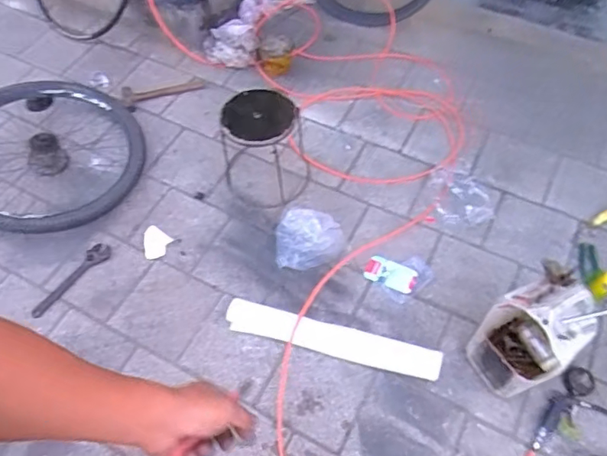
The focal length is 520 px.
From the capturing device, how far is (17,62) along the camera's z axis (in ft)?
6.959

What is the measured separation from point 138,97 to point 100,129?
21.0cm

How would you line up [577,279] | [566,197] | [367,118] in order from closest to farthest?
1. [577,279]
2. [566,197]
3. [367,118]

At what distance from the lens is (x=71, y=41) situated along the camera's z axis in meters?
2.164

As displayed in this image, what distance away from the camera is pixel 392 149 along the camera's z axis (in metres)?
1.831

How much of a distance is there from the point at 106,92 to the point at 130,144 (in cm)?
26.0

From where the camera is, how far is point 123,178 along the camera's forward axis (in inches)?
68.70

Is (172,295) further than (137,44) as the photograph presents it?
No

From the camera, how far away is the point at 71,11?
2.184 meters

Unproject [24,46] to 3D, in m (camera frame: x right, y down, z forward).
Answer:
(-1.187, -0.773, 2.196)

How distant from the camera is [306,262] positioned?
156.5 cm

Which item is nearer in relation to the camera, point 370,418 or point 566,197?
point 370,418

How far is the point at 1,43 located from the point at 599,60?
2391 millimetres

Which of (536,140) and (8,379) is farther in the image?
(536,140)

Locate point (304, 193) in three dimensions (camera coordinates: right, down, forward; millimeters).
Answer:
(4, -116, 1716)

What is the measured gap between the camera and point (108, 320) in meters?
1.493

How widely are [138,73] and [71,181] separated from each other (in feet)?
1.947

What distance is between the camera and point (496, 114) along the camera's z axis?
186.2 centimetres

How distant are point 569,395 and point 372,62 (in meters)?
1.371

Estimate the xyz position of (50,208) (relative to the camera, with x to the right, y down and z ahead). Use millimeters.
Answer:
(-854, -66, 1742)

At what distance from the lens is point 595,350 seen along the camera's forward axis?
4.547ft

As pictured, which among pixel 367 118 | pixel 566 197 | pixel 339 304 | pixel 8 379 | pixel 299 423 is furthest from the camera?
pixel 367 118

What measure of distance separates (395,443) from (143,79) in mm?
1621
